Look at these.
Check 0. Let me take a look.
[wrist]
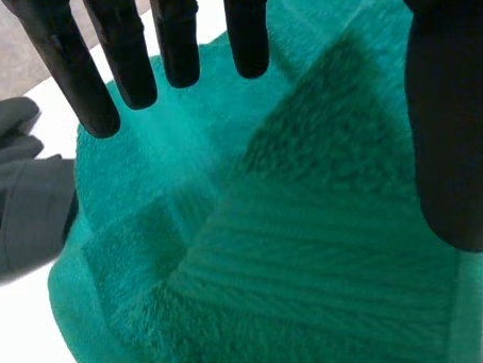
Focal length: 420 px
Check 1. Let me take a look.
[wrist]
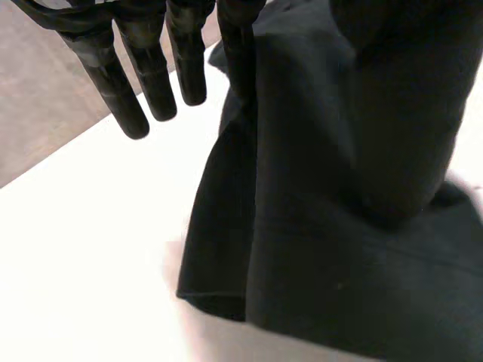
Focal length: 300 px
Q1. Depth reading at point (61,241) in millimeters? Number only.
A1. 366

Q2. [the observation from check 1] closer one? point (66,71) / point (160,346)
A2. point (160,346)

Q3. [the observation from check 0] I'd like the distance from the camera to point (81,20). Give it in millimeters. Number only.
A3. 681

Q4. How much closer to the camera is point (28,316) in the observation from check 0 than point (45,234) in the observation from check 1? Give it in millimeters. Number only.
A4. 131

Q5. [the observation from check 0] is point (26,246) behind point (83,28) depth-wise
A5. No

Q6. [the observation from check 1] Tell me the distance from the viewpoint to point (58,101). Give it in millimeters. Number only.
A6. 594

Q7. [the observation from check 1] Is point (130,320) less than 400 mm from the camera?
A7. Yes

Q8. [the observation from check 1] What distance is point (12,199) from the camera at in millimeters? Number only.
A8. 481

